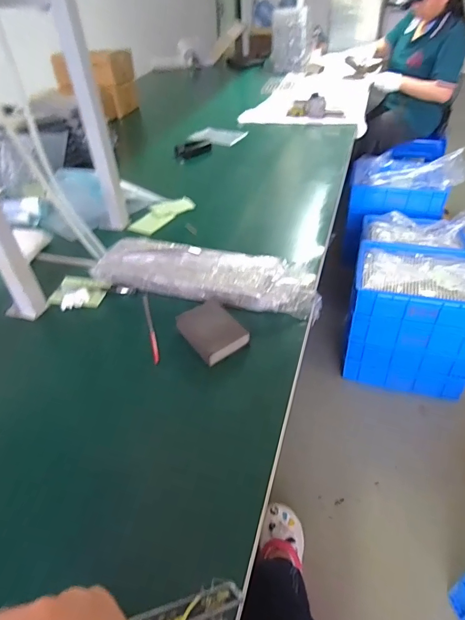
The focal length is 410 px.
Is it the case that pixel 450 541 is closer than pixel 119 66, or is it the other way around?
pixel 450 541

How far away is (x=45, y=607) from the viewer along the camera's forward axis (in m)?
0.19

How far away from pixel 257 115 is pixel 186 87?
0.91 meters

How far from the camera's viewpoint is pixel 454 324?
1147 mm

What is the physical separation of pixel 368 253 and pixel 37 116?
3.353 feet

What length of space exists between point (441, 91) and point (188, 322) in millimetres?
1547

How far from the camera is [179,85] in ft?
6.79

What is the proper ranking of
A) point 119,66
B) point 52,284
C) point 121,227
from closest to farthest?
1. point 52,284
2. point 121,227
3. point 119,66

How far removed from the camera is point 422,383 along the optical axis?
51.89 inches

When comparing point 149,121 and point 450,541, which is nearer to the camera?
point 450,541

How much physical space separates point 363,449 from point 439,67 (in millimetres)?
1450

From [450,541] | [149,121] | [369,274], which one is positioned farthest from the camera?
[149,121]

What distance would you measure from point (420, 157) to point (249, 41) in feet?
3.55

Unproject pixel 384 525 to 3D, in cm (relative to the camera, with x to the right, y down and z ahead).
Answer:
(38.1, 54.2, 102.0)

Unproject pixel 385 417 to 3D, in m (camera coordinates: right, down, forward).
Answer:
(0.478, 0.336, 1.272)

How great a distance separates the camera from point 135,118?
1.59 metres

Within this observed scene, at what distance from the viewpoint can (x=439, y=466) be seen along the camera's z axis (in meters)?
1.13

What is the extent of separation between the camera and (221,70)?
2.13 meters

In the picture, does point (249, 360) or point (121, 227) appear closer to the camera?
point (249, 360)

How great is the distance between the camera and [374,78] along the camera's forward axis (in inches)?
64.59

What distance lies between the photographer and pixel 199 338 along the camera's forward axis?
581 millimetres

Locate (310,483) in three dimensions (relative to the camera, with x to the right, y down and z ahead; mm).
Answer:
(223, 494, 1158)

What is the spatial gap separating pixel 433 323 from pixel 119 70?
1359 millimetres
